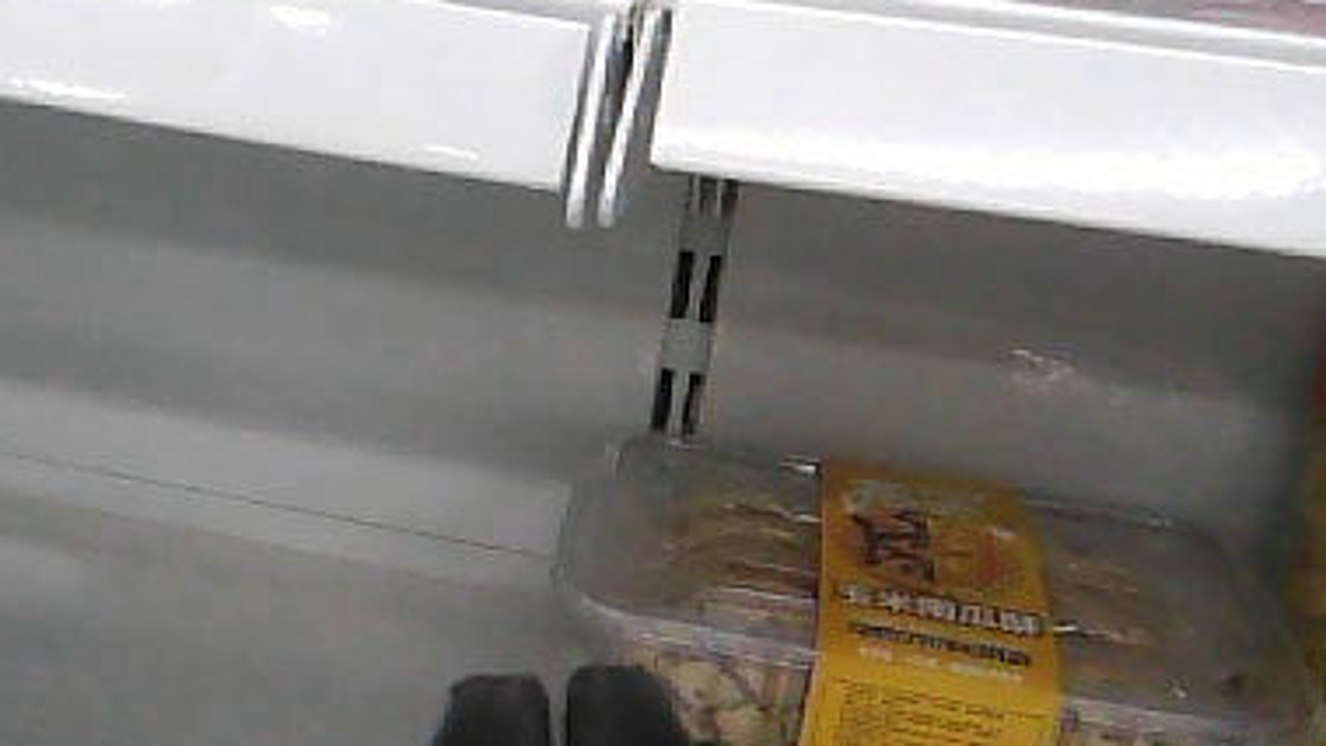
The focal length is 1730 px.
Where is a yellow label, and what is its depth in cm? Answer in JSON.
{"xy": [935, 674], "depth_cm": 51.9}
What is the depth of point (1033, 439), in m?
0.661
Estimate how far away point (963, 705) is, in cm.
52.1
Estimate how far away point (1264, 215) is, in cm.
26.4
